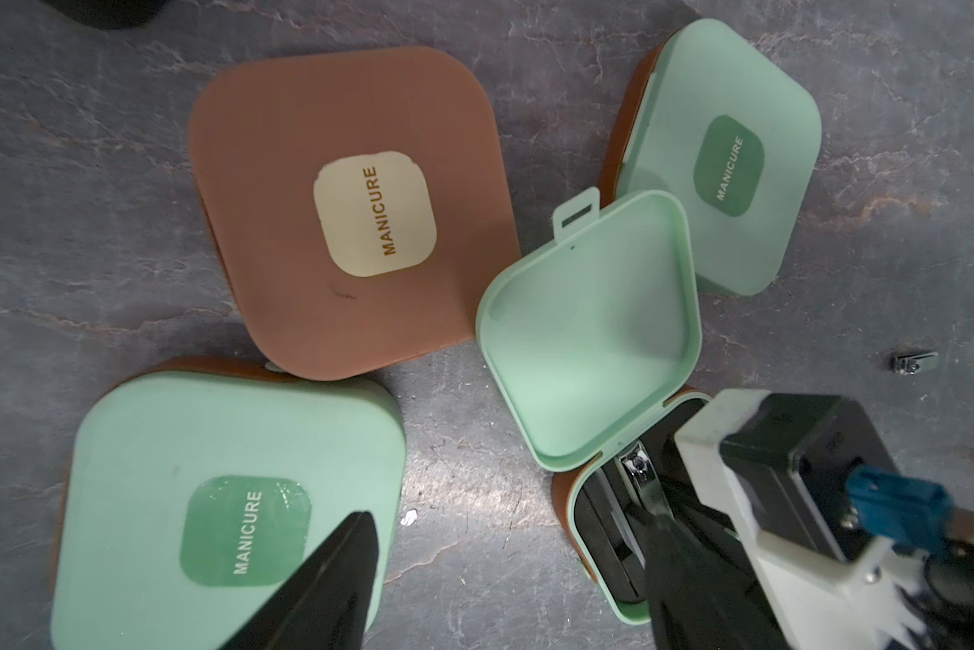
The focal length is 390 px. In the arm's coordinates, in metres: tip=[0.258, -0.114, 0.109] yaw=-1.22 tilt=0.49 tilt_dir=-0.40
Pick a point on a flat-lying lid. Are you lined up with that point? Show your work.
Flat-lying lid: pixel (589, 316)
Going straight down, the gripper lands at: (435, 405)
Error right in the picture ≈ 0.064 m
Error up in the picture ≈ 0.041 m
Picture right, in the arm's axes = (cos(yaw), sin(yaw)) = (cos(-1.22), sin(-1.22)) = (0.344, -0.939)
Picture up, in the arm's axes = (-sin(yaw), cos(yaw)) = (0.939, 0.344)
Move = error right × picture right + error up × picture up = 0.064 × (0.344, -0.939) + 0.041 × (0.939, 0.344) = (0.061, -0.046) m
New position = tip + move = (0.258, -0.114) + (0.061, -0.046) = (0.319, -0.160) m
Length of the move = √(0.061² + (-0.046)²) = 0.076 m
Lined up (within 0.02 m)? 0.076 ≥ 0.02, so no
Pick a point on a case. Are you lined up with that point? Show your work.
Case: pixel (716, 135)
Going straight down, the gripper lands at: (435, 405)
Error right in the picture ≈ 0.132 m
Error up in the picture ≈ 0.122 m
Picture right, in the arm's axes = (cos(yaw), sin(yaw)) = (cos(-1.22), sin(-1.22)) = (0.344, -0.939)
Picture up, in the arm's axes = (-sin(yaw), cos(yaw)) = (0.939, 0.344)
Move = error right × picture right + error up × picture up = 0.132 × (0.344, -0.939) + 0.122 × (0.939, 0.344) = (0.160, -0.082) m
New position = tip + move = (0.258, -0.114) + (0.160, -0.082) = (0.418, -0.196) m
Length of the move = √(0.160² + (-0.082)²) = 0.180 m
Lined up (within 0.02 m)? 0.180 ≥ 0.02, so no
